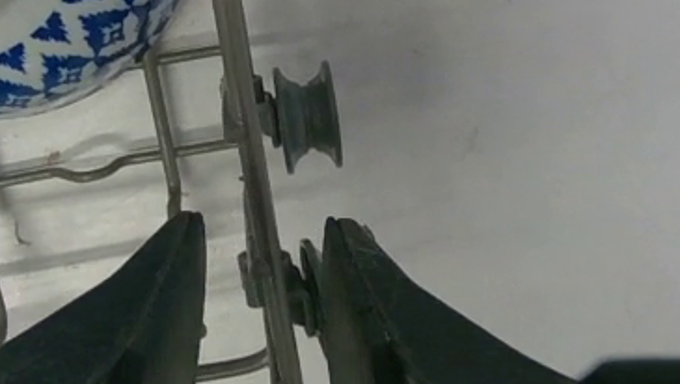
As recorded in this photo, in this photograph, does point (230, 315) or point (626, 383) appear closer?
point (626, 383)

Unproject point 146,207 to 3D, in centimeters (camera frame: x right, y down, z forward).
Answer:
(-6.2, 0.5, 25.7)

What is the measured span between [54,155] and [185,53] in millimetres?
53

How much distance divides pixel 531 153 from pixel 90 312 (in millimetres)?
201

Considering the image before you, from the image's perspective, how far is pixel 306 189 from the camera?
263 millimetres

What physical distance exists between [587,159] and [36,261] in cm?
18.4

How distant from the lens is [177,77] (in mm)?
244

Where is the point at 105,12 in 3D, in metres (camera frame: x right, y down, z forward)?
(-0.057, -0.043, 0.189)

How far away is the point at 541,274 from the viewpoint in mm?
287

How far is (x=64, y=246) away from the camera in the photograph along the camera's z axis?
25.7 cm

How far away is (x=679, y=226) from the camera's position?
289 millimetres

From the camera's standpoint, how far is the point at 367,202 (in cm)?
26.8

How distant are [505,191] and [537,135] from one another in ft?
0.070

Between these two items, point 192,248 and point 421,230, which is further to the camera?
point 421,230

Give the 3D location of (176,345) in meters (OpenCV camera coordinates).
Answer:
(-0.021, 0.020, 0.104)

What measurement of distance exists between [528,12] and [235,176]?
0.105 m

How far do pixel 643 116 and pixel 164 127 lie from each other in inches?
6.14

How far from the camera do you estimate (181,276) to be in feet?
0.367

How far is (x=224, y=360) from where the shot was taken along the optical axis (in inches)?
11.03

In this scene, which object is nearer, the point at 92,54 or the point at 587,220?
the point at 92,54

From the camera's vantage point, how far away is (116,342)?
0.085 metres

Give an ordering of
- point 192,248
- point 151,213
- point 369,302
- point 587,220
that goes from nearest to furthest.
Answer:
point 369,302
point 192,248
point 151,213
point 587,220

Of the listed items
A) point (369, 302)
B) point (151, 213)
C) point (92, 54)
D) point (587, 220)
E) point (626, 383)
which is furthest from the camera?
point (587, 220)
